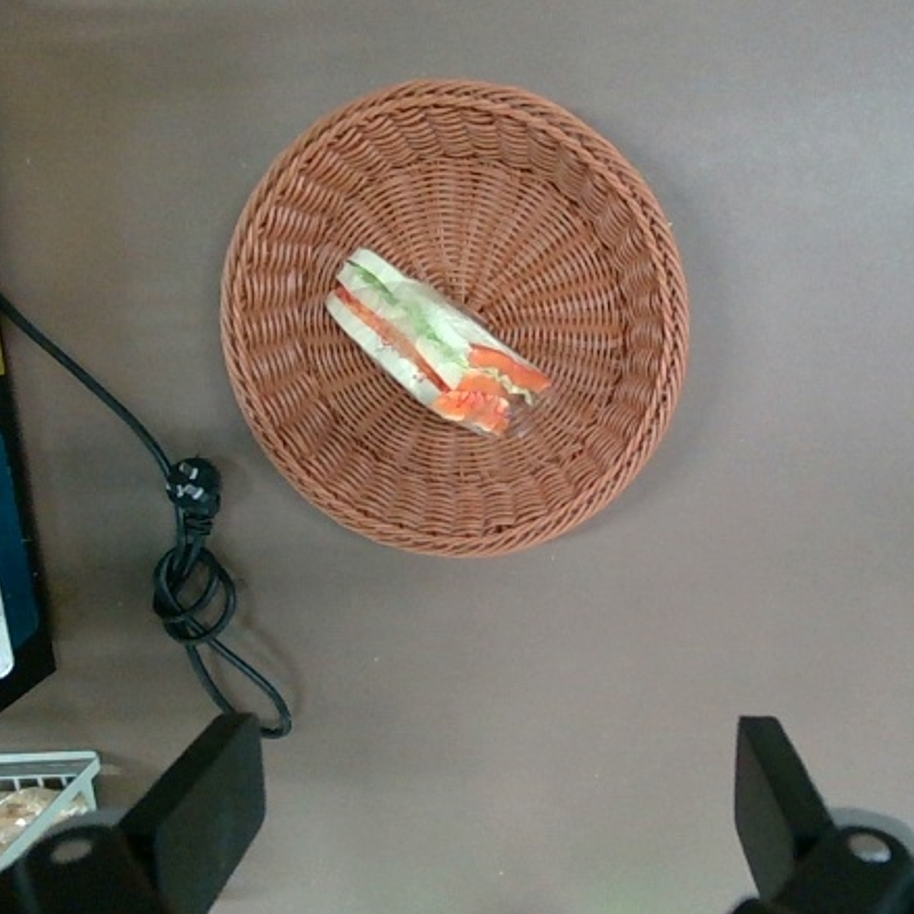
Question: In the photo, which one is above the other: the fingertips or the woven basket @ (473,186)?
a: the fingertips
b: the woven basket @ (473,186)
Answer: b

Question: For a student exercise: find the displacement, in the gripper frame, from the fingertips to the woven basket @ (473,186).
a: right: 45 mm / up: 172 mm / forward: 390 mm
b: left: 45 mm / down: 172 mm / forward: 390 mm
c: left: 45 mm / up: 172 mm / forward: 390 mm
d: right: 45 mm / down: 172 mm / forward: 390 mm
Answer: c

